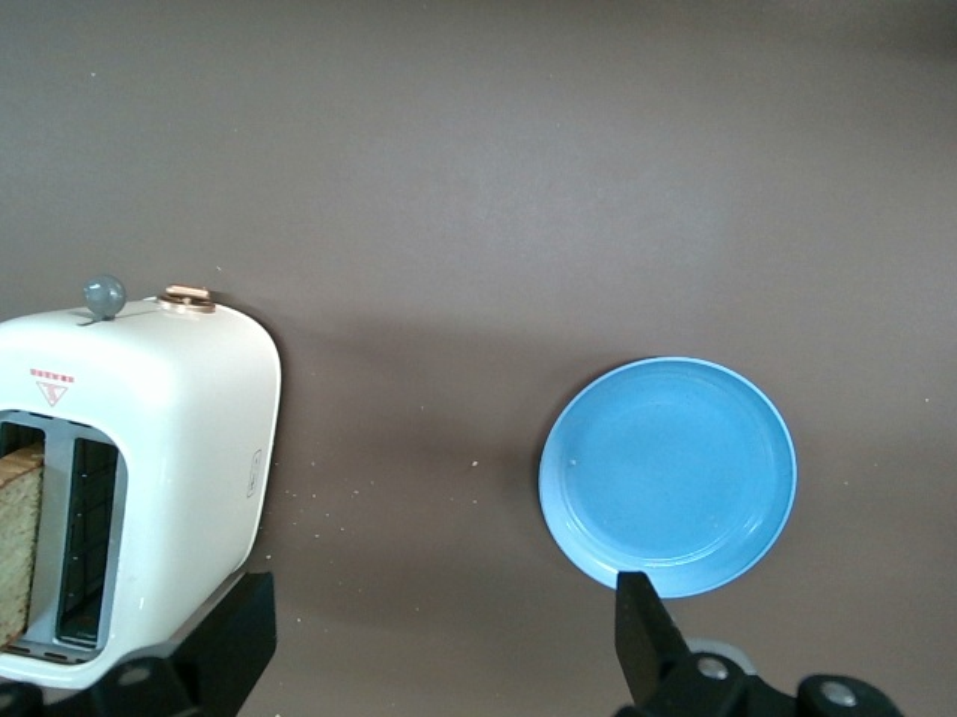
What's the sideways correction so the jaws line up with the round blue plate at x=669, y=475?
Answer:
The lateral offset of the round blue plate at x=669, y=475 from the gripper fingertips is 161 mm to the right.
Left or right: where is the bread slice at x=17, y=541 relative to the jaws?
Answer:
Horizontally, the bread slice at x=17, y=541 is offset from the gripper to the left.
What forward advance puts the fingertips level with the round blue plate at x=669, y=475?
Answer:
The along-axis distance from the fingertips to the round blue plate at x=669, y=475 works out to 303 mm.
